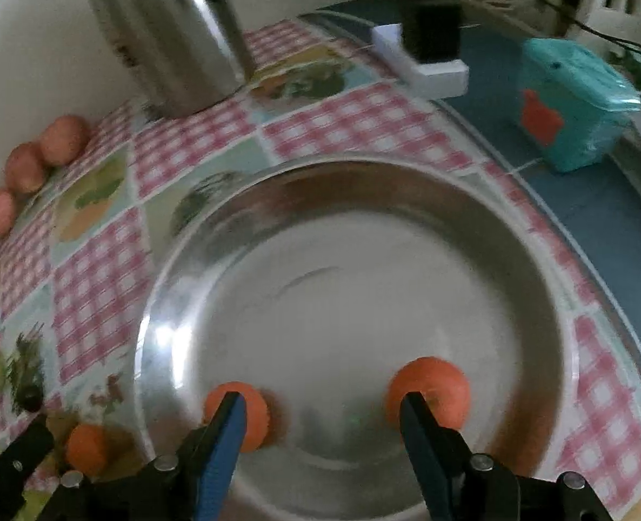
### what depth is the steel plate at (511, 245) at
15 cm

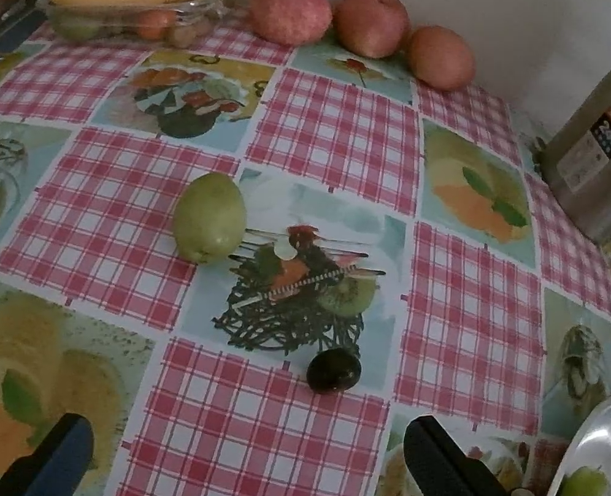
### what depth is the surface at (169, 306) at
19 cm

